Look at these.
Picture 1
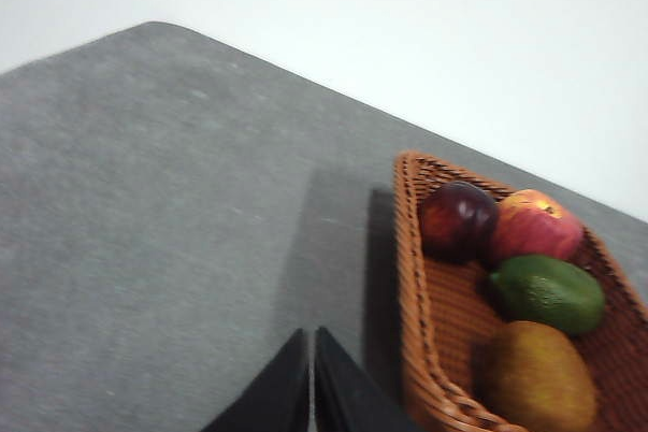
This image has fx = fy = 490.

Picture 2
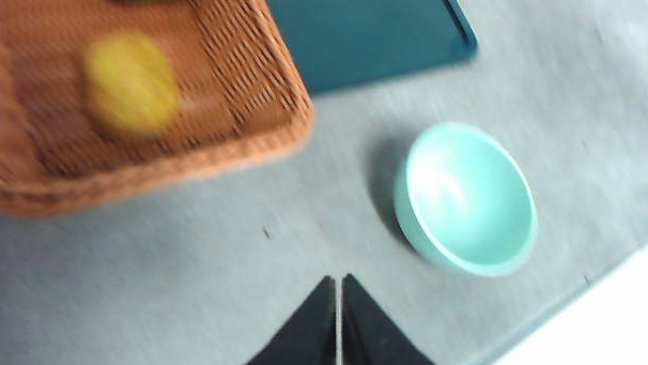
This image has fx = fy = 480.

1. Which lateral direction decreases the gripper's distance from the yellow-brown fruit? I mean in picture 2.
Left.
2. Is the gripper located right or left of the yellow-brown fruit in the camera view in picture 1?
Left.
